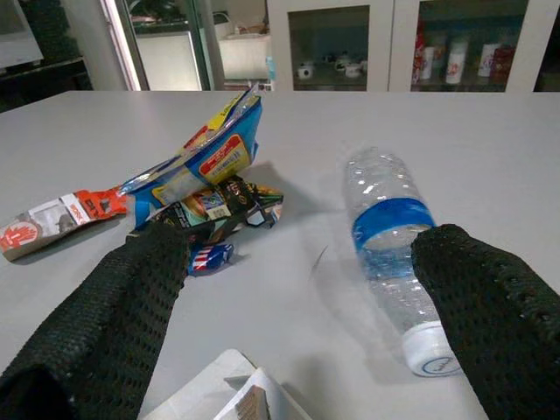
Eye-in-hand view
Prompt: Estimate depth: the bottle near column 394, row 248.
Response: ~7.8 inches

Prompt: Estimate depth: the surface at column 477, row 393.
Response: ~3.0 inches

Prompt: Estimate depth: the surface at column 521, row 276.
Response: ~2.6 inches

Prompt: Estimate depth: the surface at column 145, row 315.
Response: ~2.9 inches

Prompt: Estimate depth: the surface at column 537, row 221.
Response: ~10.0 inches

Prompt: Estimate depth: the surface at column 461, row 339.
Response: ~3.2 inches

